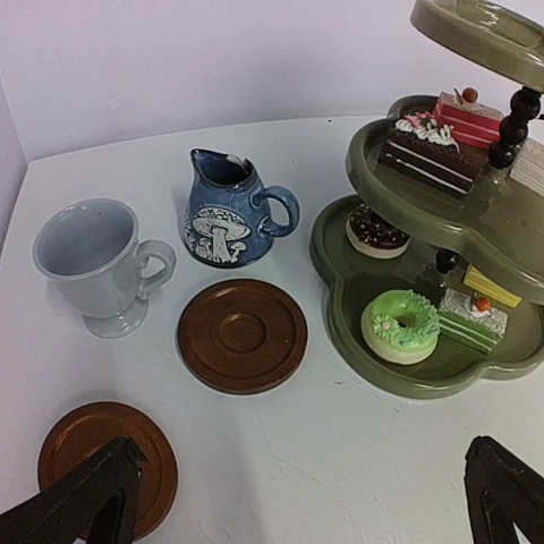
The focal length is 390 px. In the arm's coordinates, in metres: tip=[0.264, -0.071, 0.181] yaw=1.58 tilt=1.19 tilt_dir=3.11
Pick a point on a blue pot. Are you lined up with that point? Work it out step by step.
Blue pot: at (231, 231)
Going straight down, the gripper lands at: (274, 520)
Offset right in the picture ≈ -0.052 m
Offset up in the picture ≈ 0.233 m
Picture right, in the arm's axes = (cos(yaw), sin(yaw)) = (cos(1.58), sin(1.58)) = (-0.009, 1.000)
Picture up, in the arm's axes = (-sin(yaw), cos(yaw)) = (-1.000, -0.009)
Move = offset right * picture right + offset up * picture up = -0.052 * (-0.009, 1.000) + 0.233 * (-1.000, -0.009) = (-0.233, -0.054) m
Goal = tip + move = (0.264, -0.071) + (-0.233, -0.054) = (0.031, -0.125) m
Length of the move = sqrt((-0.233)^2 + (-0.054)^2) = 0.239 m
Lined up (within 0.02 m)? 0.239 >= 0.02, so no
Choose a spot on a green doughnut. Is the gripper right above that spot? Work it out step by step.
Green doughnut: at (400, 322)
Going straight down, the gripper lands at: (274, 520)
Offset right in the picture ≈ 0.098 m
Offset up in the picture ≈ 0.156 m
Picture right, in the arm's axes = (cos(yaw), sin(yaw)) = (cos(1.58), sin(1.58)) = (-0.009, 1.000)
Picture up, in the arm's axes = (-sin(yaw), cos(yaw)) = (-1.000, -0.009)
Move = offset right * picture right + offset up * picture up = 0.098 * (-0.009, 1.000) + 0.156 * (-1.000, -0.009) = (-0.157, 0.097) m
Goal = tip + move = (0.264, -0.071) + (-0.157, 0.097) = (0.107, 0.026) m
Length of the move = sqrt((-0.157)^2 + 0.097^2) = 0.185 m
Lined up (within 0.02 m)? 0.185 >= 0.02, so no
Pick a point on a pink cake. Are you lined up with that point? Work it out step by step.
Pink cake: at (476, 121)
Going straight down, the gripper lands at: (274, 520)
Offset right in the picture ≈ 0.155 m
Offset up in the picture ≈ 0.275 m
Picture right, in the arm's axes = (cos(yaw), sin(yaw)) = (cos(1.58), sin(1.58)) = (-0.009, 1.000)
Picture up, in the arm's axes = (-sin(yaw), cos(yaw)) = (-1.000, -0.009)
Move = offset right * picture right + offset up * picture up = 0.155 * (-0.009, 1.000) + 0.275 * (-1.000, -0.009) = (-0.276, 0.153) m
Goal = tip + move = (0.264, -0.071) + (-0.276, 0.153) = (-0.012, 0.082) m
Length of the move = sqrt((-0.276)^2 + 0.153^2) = 0.316 m
Lined up (within 0.02 m)? 0.316 >= 0.02, so no
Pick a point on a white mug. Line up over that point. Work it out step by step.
White mug: at (87, 252)
Going straight down, the gripper lands at: (274, 520)
Offset right in the picture ≈ -0.172 m
Offset up in the picture ≈ 0.183 m
Picture right, in the arm's axes = (cos(yaw), sin(yaw)) = (cos(1.58), sin(1.58)) = (-0.009, 1.000)
Picture up, in the arm's axes = (-sin(yaw), cos(yaw)) = (-1.000, -0.009)
Move = offset right * picture right + offset up * picture up = -0.172 * (-0.009, 1.000) + 0.183 * (-1.000, -0.009) = (-0.181, -0.174) m
Goal = tip + move = (0.264, -0.071) + (-0.181, -0.174) = (0.083, -0.245) m
Length of the move = sqrt((-0.181)^2 + (-0.174)^2) = 0.251 m
Lined up before moving (within 0.02 m)? 0.251 >= 0.02, so no
